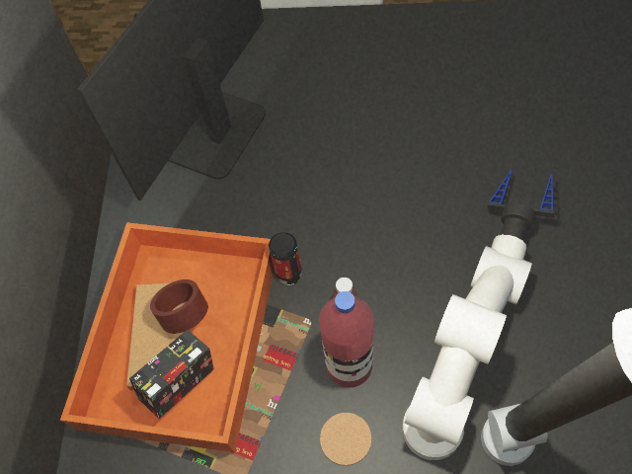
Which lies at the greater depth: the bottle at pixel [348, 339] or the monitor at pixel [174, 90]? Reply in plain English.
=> The monitor is the more distant one.
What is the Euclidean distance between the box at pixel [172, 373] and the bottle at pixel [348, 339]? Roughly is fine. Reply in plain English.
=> roughly 33 cm
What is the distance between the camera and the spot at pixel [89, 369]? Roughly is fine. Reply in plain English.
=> The spot at pixel [89, 369] sits about 130 cm away.
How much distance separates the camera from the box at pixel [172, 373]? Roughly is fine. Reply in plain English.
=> About 121 cm.
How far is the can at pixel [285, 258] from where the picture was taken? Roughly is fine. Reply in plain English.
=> Its depth is about 130 cm.
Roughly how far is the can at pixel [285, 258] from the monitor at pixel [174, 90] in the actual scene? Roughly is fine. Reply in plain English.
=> Roughly 40 cm in a straight line.
